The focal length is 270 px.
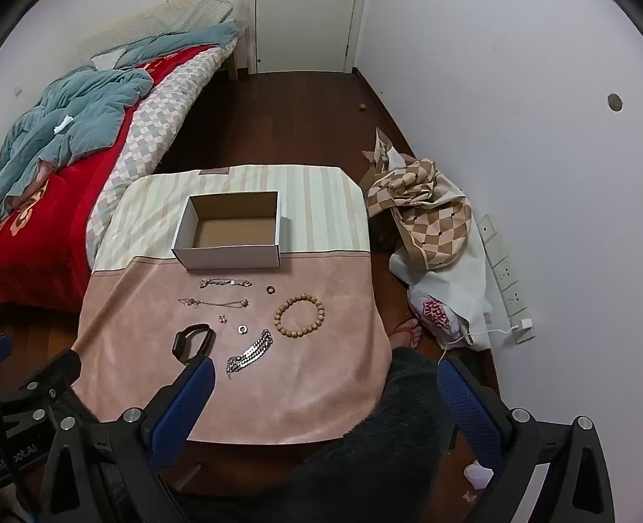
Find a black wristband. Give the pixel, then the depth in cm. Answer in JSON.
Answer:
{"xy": [193, 342], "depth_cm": 38.8}

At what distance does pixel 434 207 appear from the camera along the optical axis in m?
0.86

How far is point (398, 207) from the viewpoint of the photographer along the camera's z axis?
95.6cm

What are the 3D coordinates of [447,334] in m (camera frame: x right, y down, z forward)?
(0.406, 0.231, 0.772)

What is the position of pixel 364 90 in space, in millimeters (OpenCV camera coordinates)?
(344, -1422, 1862)

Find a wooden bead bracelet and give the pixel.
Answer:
(300, 316)

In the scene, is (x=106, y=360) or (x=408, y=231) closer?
(x=106, y=360)

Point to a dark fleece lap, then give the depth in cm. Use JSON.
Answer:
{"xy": [371, 464], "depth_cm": 25.2}

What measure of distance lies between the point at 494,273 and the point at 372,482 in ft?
2.59

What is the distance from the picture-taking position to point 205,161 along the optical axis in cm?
126.8

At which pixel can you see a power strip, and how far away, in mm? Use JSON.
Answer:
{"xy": [505, 281], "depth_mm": 718}

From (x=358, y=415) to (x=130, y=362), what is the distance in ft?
1.29

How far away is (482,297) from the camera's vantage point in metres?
0.74

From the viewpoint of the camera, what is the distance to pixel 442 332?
78.3cm

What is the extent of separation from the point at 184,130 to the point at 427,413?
1.86 meters

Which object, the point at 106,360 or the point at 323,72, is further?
the point at 323,72

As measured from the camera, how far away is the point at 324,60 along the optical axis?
194.2 cm

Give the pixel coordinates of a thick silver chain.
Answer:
(249,355)

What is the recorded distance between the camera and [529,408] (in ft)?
1.81

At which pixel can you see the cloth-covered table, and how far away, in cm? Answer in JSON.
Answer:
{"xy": [319, 377], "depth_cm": 37.9}

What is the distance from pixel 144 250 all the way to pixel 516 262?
98.3 cm

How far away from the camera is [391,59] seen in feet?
4.33

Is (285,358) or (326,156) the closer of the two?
(285,358)
